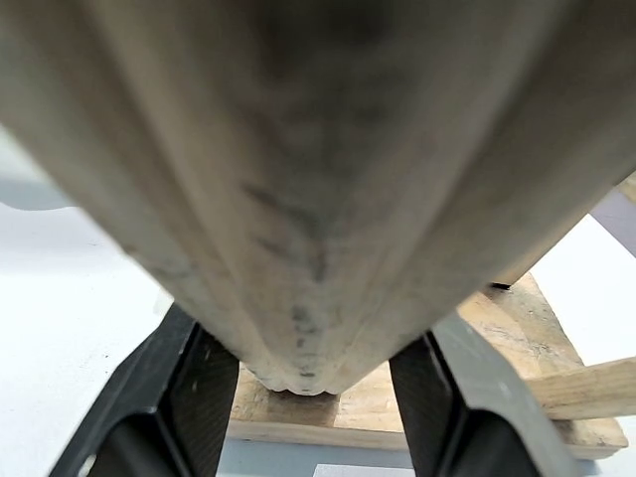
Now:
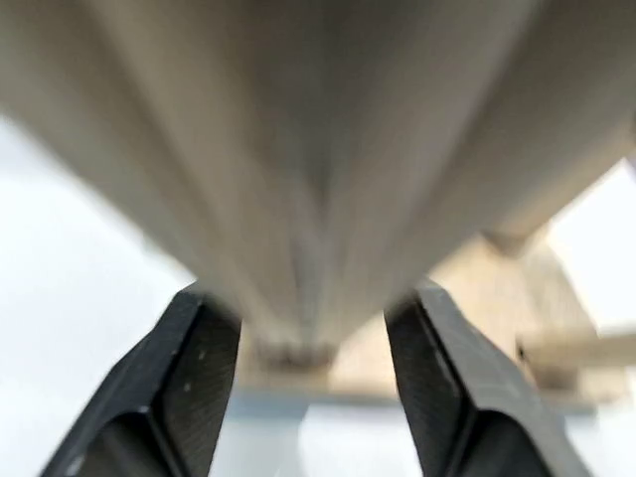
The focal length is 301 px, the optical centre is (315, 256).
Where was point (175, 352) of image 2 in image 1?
on the gripper
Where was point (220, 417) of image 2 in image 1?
on the gripper
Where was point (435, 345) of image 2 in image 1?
on the gripper
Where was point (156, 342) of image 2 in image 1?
on the gripper
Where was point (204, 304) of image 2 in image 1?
on the gripper
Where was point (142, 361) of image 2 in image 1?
on the gripper
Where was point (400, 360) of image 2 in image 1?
on the gripper
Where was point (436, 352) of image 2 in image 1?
on the gripper
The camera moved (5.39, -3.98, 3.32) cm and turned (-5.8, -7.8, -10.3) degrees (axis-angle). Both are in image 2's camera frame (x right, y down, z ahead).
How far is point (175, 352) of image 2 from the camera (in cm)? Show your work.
In image 1: it moves with the camera, so can't triangulate
Depth ~ 6.0 cm
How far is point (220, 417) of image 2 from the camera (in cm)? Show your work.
In image 1: it moves with the camera, so can't triangulate
Depth ~ 7.5 cm
